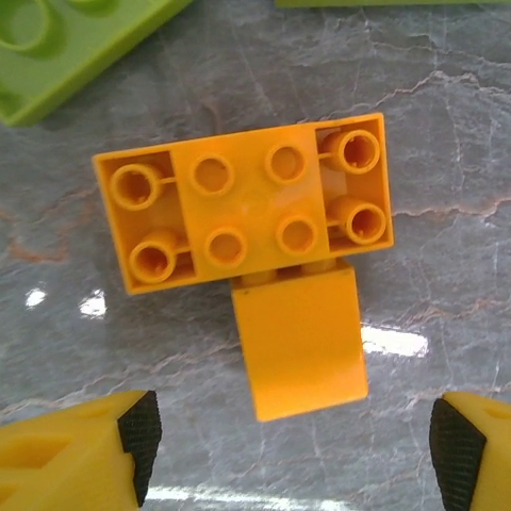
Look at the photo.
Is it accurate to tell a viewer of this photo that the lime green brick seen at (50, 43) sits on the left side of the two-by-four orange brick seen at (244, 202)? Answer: yes
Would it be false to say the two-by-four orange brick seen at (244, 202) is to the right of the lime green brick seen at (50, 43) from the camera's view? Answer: no
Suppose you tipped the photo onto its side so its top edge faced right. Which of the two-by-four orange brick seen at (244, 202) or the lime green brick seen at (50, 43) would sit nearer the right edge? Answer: the lime green brick
